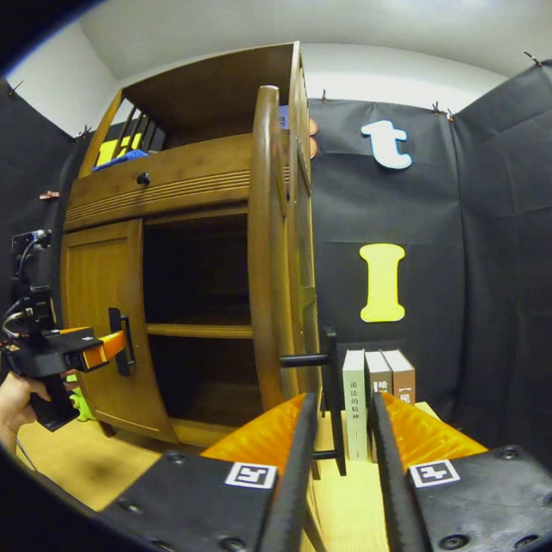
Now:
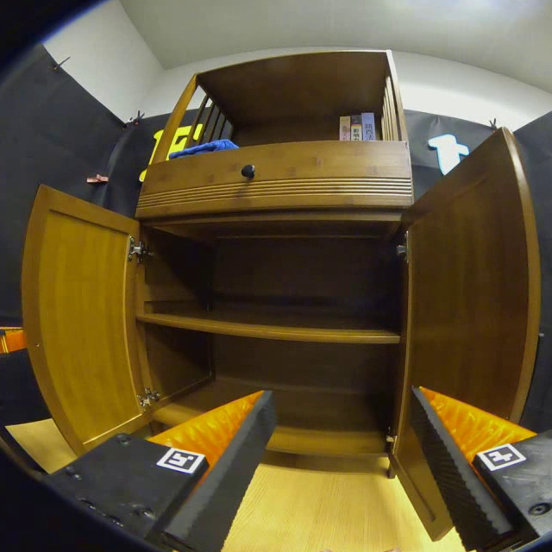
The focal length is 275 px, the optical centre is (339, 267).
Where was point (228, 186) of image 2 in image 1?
[129, 194]
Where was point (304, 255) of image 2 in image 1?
[229, 254]
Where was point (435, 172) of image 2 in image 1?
[368, 160]
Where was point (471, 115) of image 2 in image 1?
[414, 100]
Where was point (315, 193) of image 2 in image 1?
[197, 192]
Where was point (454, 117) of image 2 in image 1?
[393, 103]
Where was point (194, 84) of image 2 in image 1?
[119, 98]
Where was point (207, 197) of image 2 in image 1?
[114, 207]
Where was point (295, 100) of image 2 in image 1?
[216, 101]
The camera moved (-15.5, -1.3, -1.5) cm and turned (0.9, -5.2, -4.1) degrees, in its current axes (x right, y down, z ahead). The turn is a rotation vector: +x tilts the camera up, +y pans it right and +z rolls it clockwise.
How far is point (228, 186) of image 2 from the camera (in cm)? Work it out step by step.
In image 1: (129, 194)
Lens distortion: too large to triangulate
Depth ≈ 46.5 cm
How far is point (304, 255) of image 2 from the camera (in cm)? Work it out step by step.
In image 1: (229, 254)
Lens distortion: too large to triangulate
Depth ≈ 86.1 cm
